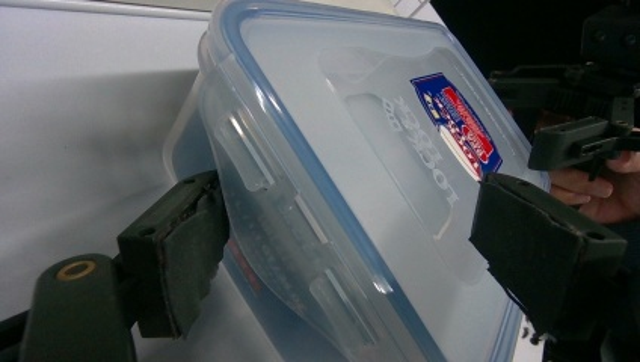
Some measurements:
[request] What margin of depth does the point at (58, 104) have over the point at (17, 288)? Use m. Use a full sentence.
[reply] Behind the point at (17, 288), at a greater camera distance, sits the point at (58, 104), by 0.026 m.
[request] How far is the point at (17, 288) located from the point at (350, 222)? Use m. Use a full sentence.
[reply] A straight line from the point at (17, 288) to the point at (350, 222) would be 0.091 m long.
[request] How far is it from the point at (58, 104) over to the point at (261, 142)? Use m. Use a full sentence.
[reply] Between the point at (58, 104) and the point at (261, 142), the distance is 0.093 m.
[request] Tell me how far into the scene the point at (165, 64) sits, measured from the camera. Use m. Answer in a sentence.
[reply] The distance from the camera to the point at (165, 64) comes out to 0.149 m.
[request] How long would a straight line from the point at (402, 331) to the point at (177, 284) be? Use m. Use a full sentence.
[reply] Taking depth into account, the point at (402, 331) and the point at (177, 284) are 0.048 m apart.
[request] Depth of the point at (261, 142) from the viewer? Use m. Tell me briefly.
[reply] The point at (261, 142) is at a depth of 0.068 m.
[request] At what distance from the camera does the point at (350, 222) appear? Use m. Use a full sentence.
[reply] Along the camera's viewing axis, the point at (350, 222) is 0.073 m out.
